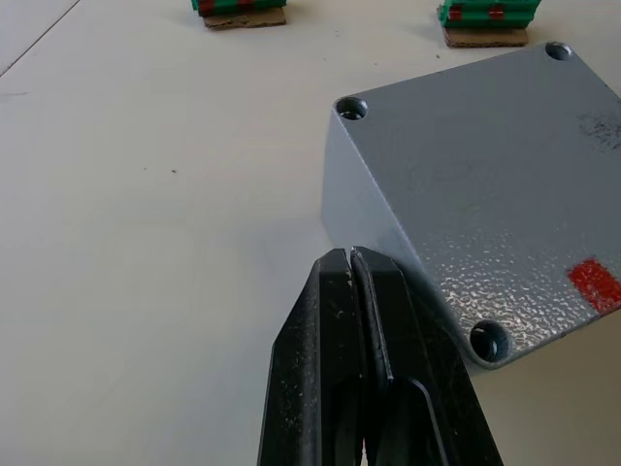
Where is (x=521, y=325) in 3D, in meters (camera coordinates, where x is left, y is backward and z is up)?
(-0.041, -0.074, -0.018)

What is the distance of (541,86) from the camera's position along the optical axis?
0.325 ft

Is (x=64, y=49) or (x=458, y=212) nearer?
(x=458, y=212)

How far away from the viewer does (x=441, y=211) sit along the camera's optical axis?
0.081 metres

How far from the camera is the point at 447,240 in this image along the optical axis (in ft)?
0.258

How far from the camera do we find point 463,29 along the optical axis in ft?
0.612

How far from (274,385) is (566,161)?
0.084 meters

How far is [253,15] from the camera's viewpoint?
0.187 m

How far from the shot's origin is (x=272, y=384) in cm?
5.9

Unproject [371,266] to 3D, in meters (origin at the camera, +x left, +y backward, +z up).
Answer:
(-0.013, -0.083, -0.007)

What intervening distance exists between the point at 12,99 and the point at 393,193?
0.172m

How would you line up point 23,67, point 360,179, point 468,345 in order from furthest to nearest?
point 23,67 → point 360,179 → point 468,345

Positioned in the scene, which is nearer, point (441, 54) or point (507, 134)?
point (507, 134)

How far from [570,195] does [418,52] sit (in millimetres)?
135

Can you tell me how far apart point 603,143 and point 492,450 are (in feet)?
0.268

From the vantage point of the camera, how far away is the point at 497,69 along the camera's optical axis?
0.101 metres

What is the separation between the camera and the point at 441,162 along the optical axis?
0.087 meters

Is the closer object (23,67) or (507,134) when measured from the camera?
(507,134)

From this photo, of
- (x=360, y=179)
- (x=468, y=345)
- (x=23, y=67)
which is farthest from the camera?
(x=23, y=67)

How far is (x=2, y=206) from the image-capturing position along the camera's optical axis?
0.456 feet

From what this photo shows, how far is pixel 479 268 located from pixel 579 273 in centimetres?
2.1

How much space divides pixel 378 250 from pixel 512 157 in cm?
3.8

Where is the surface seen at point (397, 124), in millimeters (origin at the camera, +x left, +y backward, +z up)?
(-21, -92, 26)
